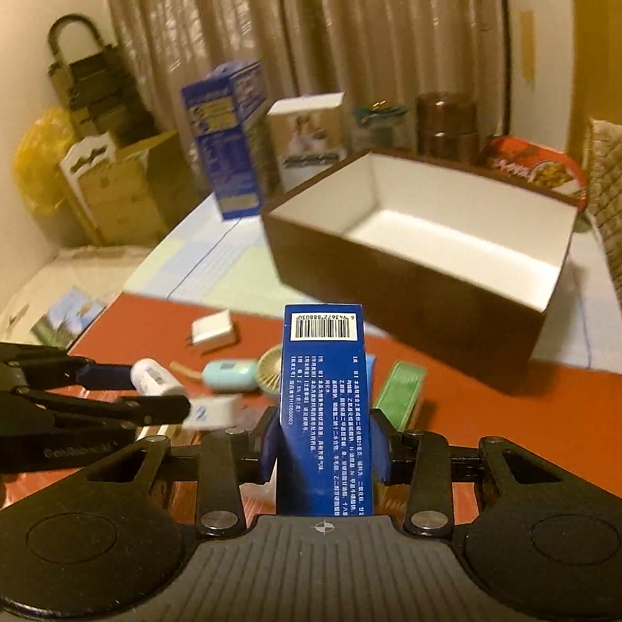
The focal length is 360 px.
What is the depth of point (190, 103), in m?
0.474
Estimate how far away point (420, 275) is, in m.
0.308
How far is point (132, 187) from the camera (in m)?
1.097
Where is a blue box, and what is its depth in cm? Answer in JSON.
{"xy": [323, 463], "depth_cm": 11.9}
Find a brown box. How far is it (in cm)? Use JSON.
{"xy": [450, 255], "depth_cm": 48.6}
